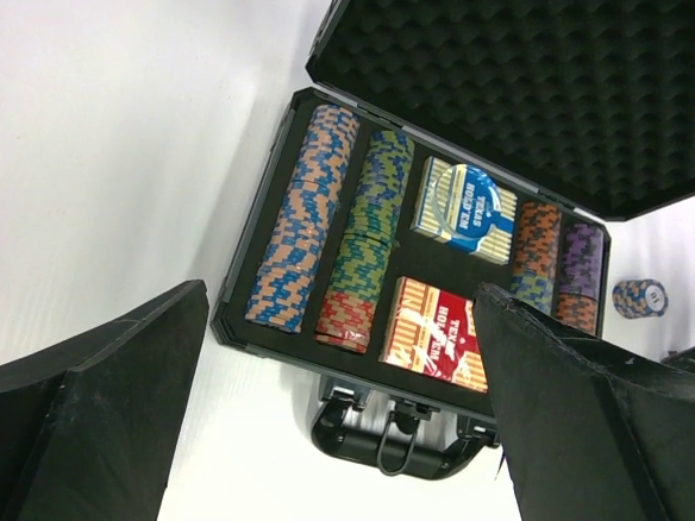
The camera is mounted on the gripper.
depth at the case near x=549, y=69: 33 centimeters
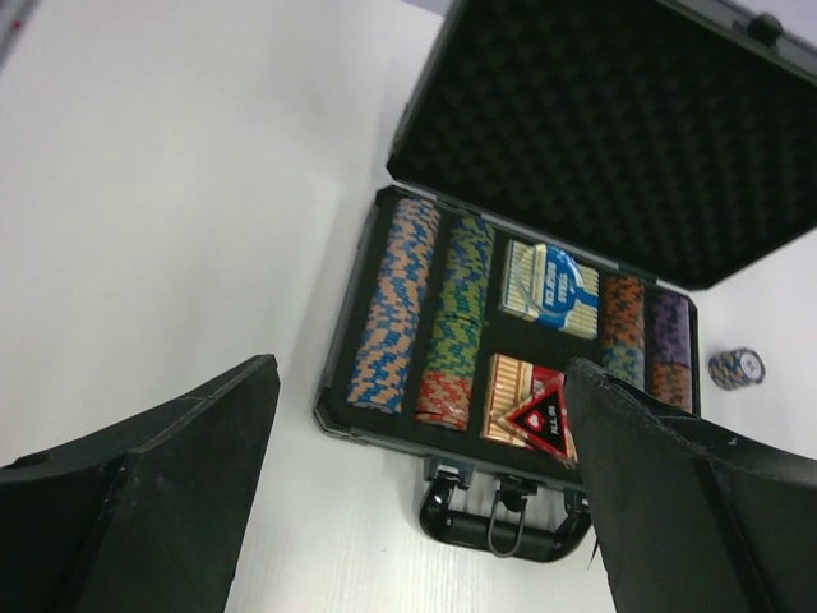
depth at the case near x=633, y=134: 37 centimeters
